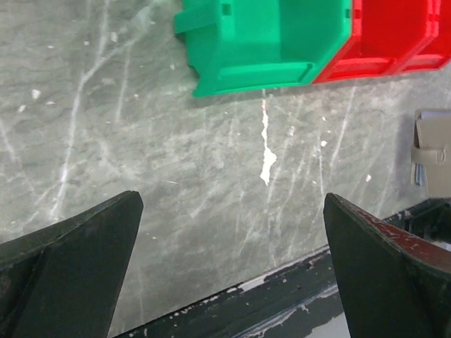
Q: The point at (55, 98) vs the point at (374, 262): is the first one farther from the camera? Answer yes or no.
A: Yes.
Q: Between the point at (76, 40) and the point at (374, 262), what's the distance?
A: 23.5 centimeters.
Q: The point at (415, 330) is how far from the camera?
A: 7.5 centimeters.
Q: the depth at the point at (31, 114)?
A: 23.3 centimeters.
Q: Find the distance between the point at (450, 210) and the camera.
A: 54.1 centimeters.
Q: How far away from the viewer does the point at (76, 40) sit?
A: 23.6 centimeters.
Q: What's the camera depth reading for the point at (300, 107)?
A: 35.5 centimeters.
